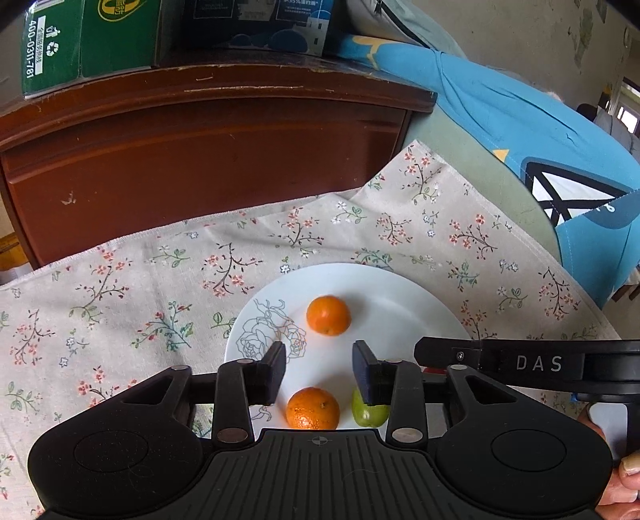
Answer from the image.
0.05 meters of clearance, enough for the orange? Reply YES or NO.
YES
Which has more distance from the camera: the green fruit or the blue cushion?
the blue cushion
How far away does the brown wooden cabinet sit from the point where this was shot? Roughly is fine.
0.24 meters
What depth would a depth sensor at the camera report for the white plate? Roughly is fine.
0.27 meters
Please tell me the depth of the orange as seen from the camera. Roughly is fine.
0.22 meters
